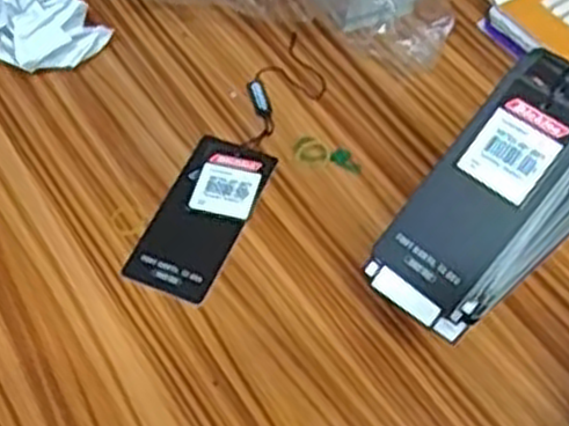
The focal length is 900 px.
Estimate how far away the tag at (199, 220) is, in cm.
51.1
